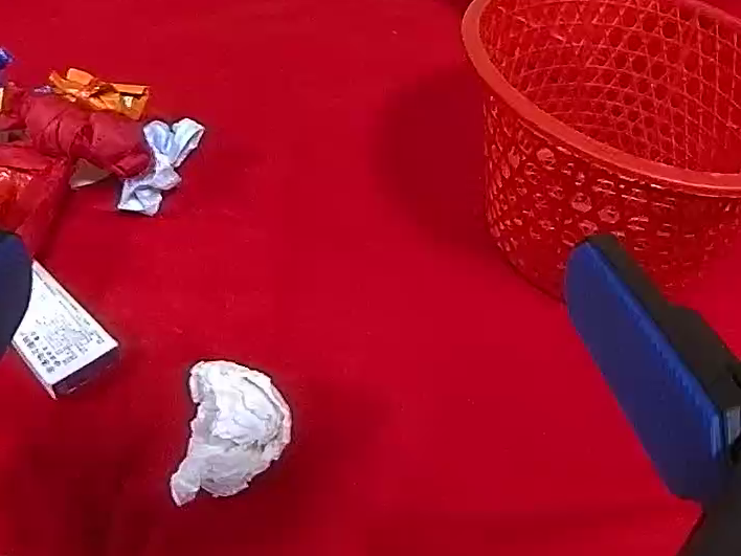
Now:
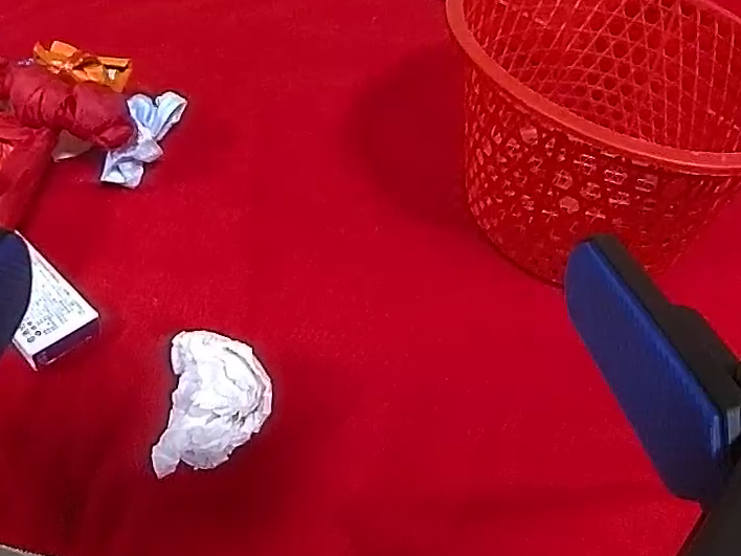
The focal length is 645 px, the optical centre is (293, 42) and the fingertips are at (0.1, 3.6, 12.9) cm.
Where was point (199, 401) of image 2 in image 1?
[218, 430]
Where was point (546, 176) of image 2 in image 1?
[565, 199]
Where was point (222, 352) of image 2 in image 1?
[240, 382]
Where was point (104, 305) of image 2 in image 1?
[123, 334]
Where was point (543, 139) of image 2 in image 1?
[561, 163]
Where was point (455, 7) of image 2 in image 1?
[471, 29]
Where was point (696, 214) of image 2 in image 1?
[716, 232]
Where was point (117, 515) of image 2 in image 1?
[140, 542]
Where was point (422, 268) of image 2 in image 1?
[442, 291]
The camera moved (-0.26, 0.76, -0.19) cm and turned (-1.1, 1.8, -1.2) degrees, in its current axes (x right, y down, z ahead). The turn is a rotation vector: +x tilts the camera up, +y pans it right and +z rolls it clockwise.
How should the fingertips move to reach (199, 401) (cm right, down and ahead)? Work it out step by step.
Match in image 1: (218, 430)
Lens distortion: too large to triangulate
Depth ~ 25.5 cm
Right of the camera ~ -4.2 cm
Down from the camera ~ 16.1 cm
Offset = (right, down, depth) - fingertips = (-4.2, 16.1, 25.5) - (0.1, 3.6, 12.9) = (-4.3, 12.5, 12.6) cm
Between the fingers? no
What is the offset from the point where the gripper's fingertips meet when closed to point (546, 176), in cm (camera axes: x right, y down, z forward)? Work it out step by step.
Match in image 1: (565, 199)
Lens distortion: too large to triangulate
Depth ~ 30.2 cm
Right of the camera ~ 12.7 cm
Down from the camera ~ 6.7 cm
Offset = (right, down, depth) - fingertips = (12.7, 6.7, 30.2) - (0.1, 3.6, 12.9) = (12.6, 3.1, 17.3) cm
Between the fingers? no
